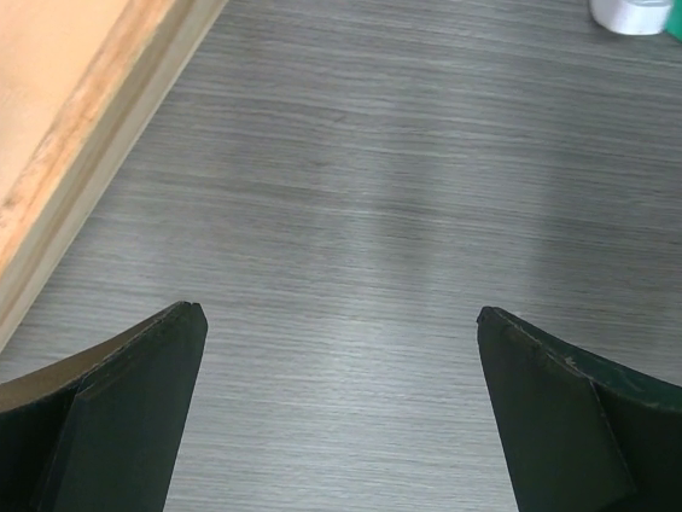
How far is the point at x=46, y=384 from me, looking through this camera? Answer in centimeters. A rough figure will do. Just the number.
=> 8
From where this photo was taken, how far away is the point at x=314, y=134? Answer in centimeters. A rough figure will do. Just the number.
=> 27
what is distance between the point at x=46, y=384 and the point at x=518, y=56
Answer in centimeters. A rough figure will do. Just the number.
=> 27
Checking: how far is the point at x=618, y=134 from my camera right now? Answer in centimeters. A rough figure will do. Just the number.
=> 27
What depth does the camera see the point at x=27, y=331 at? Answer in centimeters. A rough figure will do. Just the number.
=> 27
